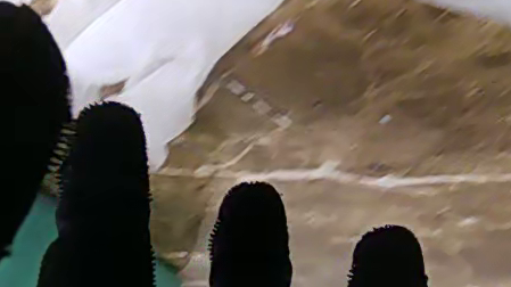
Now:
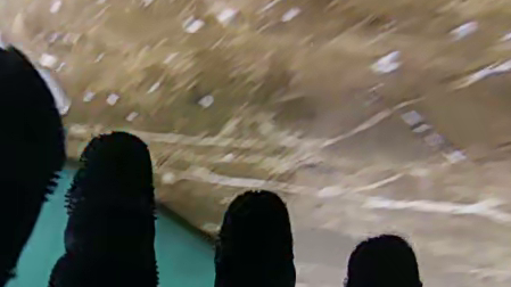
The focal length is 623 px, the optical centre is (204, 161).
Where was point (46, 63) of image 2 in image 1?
out of view
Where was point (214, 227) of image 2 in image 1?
hidden
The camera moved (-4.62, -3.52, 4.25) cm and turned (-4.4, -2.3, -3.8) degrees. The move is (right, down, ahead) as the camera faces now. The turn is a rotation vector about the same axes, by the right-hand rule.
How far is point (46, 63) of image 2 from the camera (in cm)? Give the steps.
Same point in image 1: out of view, so can't triangulate
Depth by eye: about 25.4 cm
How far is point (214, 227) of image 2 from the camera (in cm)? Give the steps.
Same point in image 1: hidden, so can't triangulate
Depth by eye: about 40.4 cm
